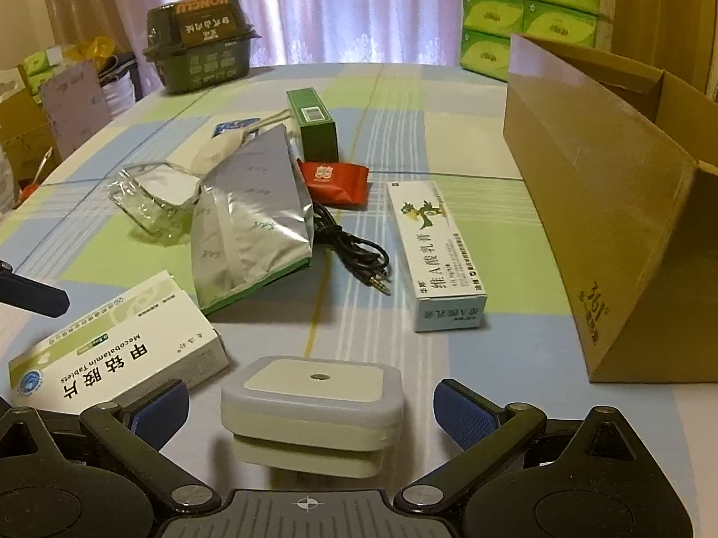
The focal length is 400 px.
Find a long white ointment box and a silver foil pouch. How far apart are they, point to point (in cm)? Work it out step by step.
Long white ointment box: at (439, 255), depth ≈ 21.7 cm
Silver foil pouch: at (244, 219), depth ≈ 22.9 cm
Offset across the image ≈ 11.5 cm
Depth offset = 22.9 − 21.7 = 1.2 cm
Distance = √(offset across the image² + depth offset²) = √(11.5² + 1.2²) = 11.6 cm
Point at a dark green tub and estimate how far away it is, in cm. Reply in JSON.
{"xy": [197, 40], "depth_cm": 55.7}
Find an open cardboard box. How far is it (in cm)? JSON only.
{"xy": [597, 213], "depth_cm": 17.1}
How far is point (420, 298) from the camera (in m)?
0.196
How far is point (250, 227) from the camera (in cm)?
22.6
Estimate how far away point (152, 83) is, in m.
1.517
